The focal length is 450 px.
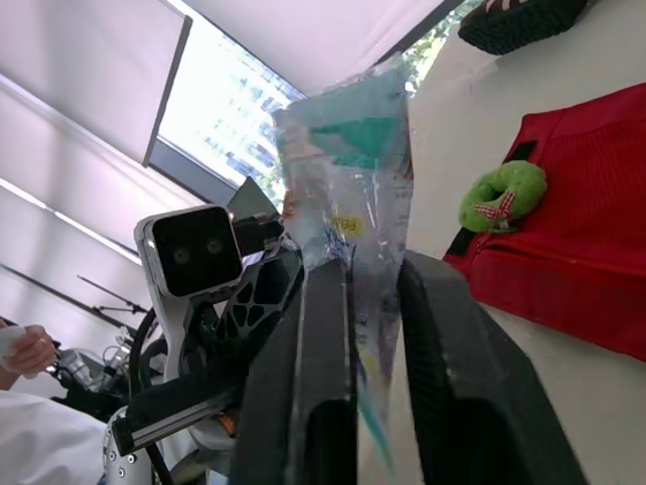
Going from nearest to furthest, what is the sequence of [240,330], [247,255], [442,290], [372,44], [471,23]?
[442,290]
[240,330]
[247,255]
[471,23]
[372,44]

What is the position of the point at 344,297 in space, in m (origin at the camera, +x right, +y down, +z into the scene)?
(0.004, 0.009, 0.079)

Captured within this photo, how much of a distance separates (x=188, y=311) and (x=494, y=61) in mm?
523

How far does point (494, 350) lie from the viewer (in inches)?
2.57

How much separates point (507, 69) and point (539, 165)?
22.1 centimetres

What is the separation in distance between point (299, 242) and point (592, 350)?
0.21m

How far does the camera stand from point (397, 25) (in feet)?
3.44

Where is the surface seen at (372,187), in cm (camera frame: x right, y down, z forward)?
(1.1, -1.2, 9.8)

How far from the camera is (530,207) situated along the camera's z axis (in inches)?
13.62

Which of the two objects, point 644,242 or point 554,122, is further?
point 554,122

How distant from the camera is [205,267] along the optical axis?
9.65 inches

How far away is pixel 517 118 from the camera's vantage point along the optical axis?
17.75 inches

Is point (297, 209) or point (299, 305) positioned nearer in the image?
point (299, 305)

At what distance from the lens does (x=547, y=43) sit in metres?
0.48

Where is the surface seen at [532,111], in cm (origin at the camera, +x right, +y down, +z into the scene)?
(20.2, -12.7, 43.1)

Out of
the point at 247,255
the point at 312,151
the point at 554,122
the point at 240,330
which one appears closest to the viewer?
the point at 312,151

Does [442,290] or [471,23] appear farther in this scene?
[471,23]

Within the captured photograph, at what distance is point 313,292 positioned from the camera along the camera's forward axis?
8.1 cm

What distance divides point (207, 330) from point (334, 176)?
13.7 centimetres

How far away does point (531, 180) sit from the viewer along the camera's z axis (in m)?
0.35

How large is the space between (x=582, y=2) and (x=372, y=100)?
0.47 metres

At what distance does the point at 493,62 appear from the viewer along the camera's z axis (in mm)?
577

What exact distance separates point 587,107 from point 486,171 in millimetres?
109
